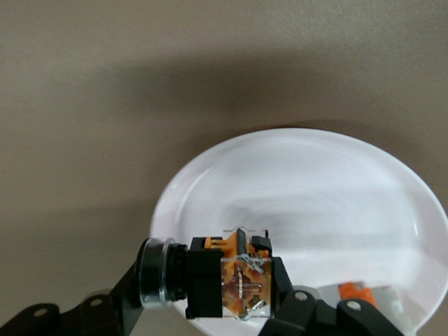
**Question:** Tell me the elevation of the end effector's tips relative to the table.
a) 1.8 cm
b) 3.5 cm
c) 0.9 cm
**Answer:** b

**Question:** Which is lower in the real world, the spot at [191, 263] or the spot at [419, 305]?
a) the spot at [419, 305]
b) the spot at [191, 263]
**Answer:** a

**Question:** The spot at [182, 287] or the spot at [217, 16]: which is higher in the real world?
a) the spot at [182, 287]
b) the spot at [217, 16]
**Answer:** a

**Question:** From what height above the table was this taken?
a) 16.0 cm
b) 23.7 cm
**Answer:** a

